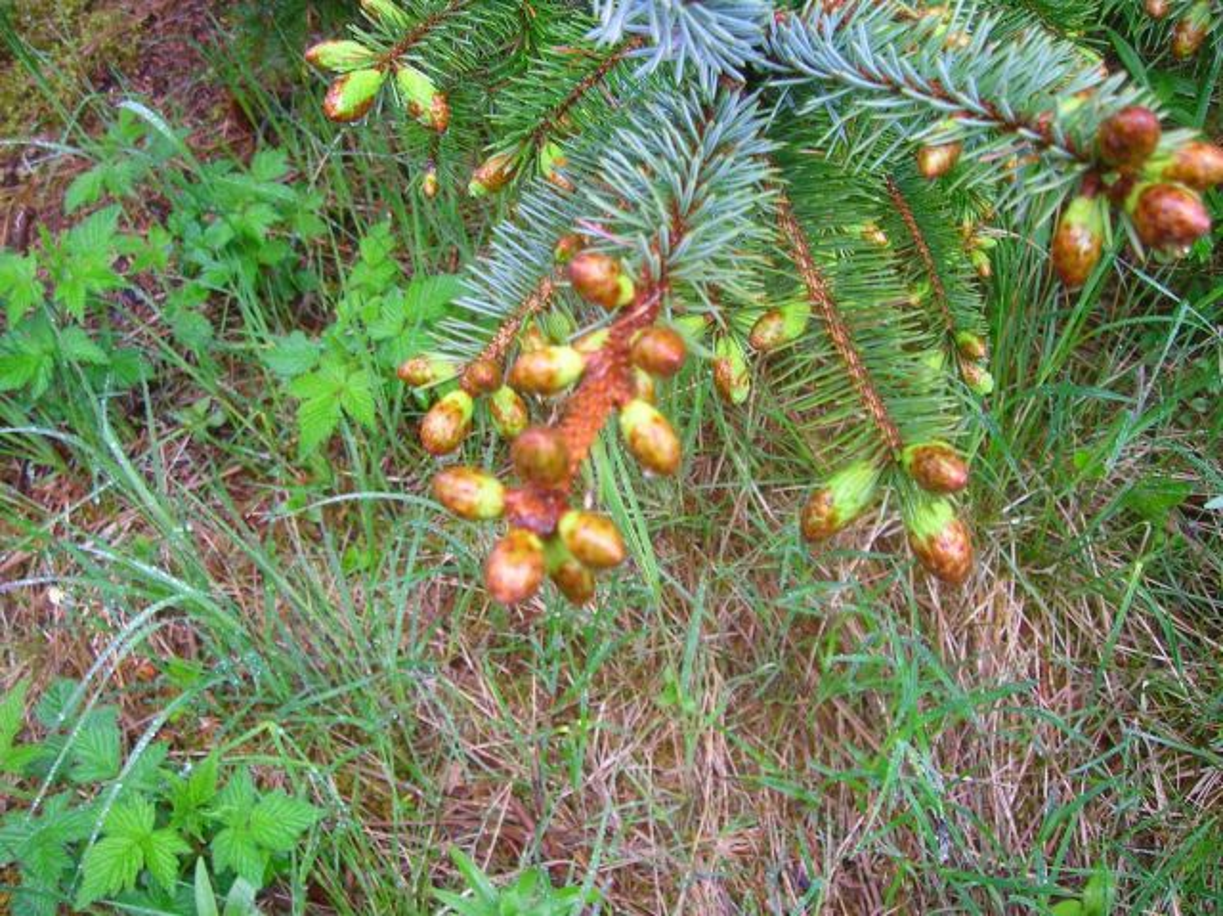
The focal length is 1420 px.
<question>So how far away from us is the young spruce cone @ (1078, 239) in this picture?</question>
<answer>Roughly 27.3 cm</answer>
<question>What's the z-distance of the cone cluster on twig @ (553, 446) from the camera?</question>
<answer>Roughly 25.9 cm</answer>
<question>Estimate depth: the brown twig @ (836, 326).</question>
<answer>Roughly 34.3 cm</answer>
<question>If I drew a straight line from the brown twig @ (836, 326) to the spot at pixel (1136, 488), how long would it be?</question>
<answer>Roughly 20.5 cm</answer>
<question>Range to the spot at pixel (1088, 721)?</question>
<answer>Roughly 48.8 cm</answer>
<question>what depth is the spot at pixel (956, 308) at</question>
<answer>Roughly 40.5 cm</answer>
